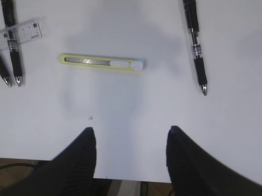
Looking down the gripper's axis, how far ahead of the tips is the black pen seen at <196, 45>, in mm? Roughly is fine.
Roughly 177mm.
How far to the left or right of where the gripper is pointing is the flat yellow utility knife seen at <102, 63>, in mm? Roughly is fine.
Left by 37mm.
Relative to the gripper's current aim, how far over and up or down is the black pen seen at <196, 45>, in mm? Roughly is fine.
Right by 95mm / up by 15mm.
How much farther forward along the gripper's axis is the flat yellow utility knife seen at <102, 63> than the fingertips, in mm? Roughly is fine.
Roughly 187mm.
